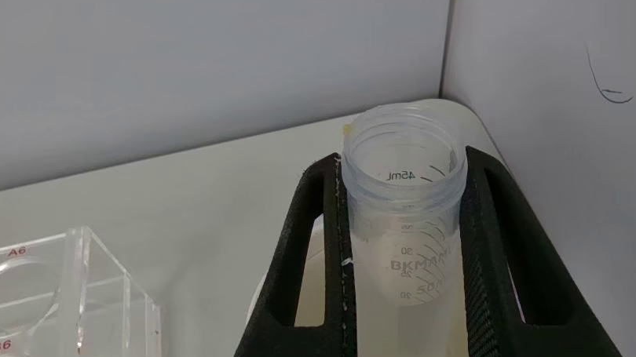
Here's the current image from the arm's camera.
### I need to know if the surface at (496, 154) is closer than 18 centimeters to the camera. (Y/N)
N

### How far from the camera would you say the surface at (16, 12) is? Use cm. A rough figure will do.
25

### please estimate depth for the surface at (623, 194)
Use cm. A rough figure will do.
18

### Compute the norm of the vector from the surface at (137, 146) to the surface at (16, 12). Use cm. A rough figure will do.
10

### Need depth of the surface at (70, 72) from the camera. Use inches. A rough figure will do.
11

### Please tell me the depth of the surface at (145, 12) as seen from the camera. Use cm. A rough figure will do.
26

